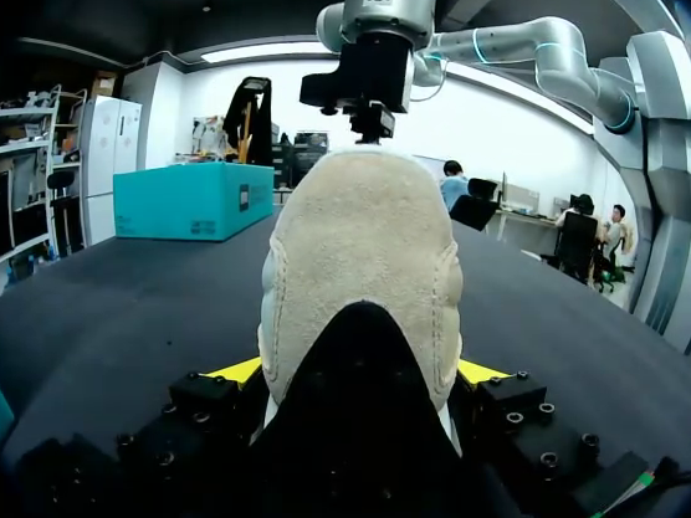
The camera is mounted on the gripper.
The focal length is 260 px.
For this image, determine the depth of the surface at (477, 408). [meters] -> 0.069
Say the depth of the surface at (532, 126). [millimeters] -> 2726
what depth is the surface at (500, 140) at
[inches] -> 112.4
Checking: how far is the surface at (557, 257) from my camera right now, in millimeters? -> 2491
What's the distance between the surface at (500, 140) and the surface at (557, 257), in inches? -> 68.0
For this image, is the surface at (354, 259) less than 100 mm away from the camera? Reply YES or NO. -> YES
